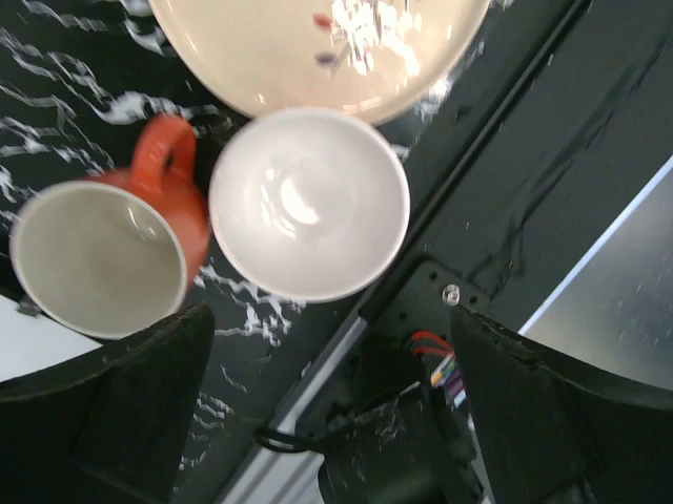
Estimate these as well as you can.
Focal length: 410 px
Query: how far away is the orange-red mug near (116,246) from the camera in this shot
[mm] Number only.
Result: 246
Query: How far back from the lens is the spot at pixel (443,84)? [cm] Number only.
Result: 27.2
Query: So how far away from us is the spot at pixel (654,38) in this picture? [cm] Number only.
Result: 26.4
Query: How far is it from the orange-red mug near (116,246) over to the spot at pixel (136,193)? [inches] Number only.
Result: 2.9
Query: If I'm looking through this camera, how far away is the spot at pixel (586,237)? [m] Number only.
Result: 0.312
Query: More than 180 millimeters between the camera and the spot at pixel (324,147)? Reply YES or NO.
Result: YES.
